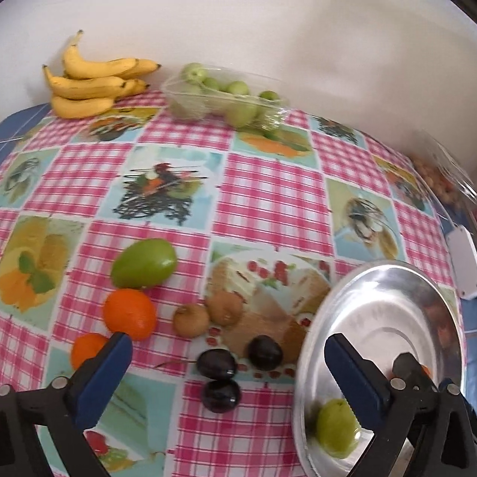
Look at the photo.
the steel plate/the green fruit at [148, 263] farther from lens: The steel plate
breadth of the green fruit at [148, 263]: 4 cm
